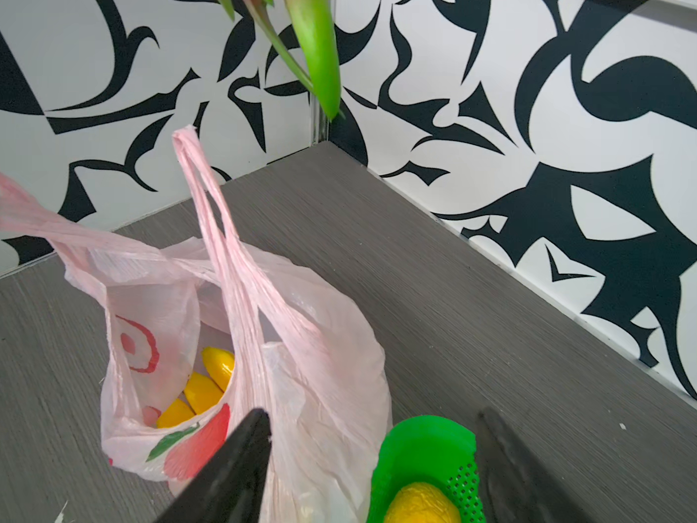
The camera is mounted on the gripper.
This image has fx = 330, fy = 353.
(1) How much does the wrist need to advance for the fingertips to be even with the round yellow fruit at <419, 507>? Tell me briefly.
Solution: 3.8 inches ahead.
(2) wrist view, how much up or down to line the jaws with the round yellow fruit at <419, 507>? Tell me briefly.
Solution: 9.7 inches down relative to the gripper axis.
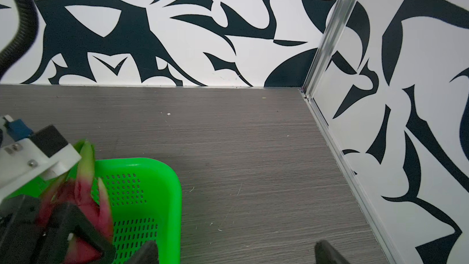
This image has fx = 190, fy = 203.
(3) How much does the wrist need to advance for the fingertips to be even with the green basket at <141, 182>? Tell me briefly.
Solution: 7.0 inches ahead.
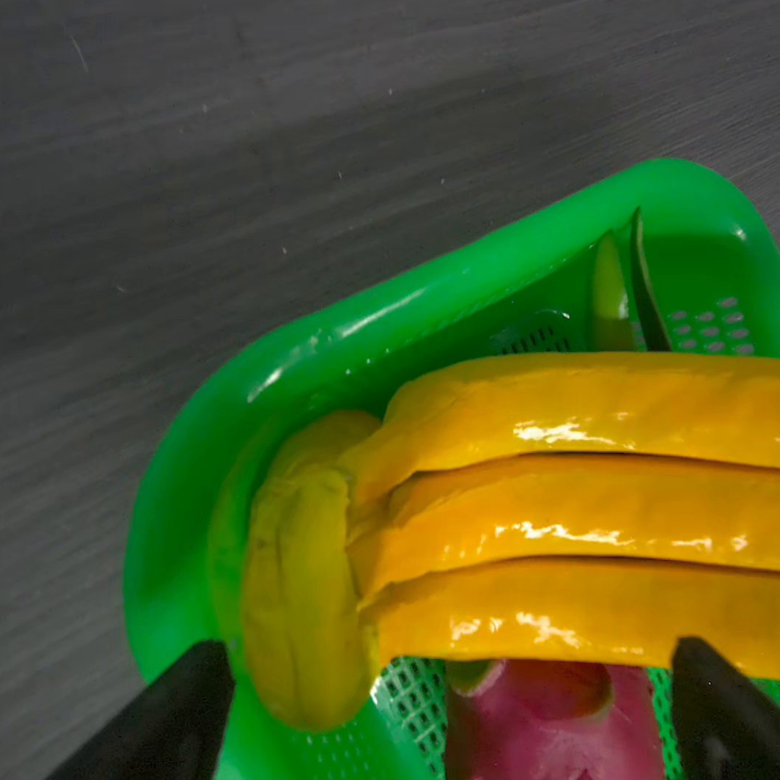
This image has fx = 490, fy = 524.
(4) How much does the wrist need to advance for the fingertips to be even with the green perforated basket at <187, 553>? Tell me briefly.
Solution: 1.2 inches ahead.
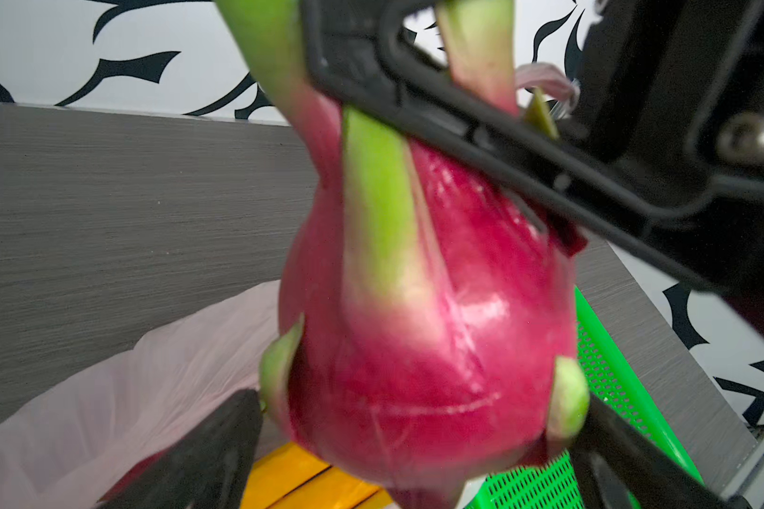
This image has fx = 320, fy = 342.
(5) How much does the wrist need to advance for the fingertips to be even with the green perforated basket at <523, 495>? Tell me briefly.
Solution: 4.9 inches ahead.
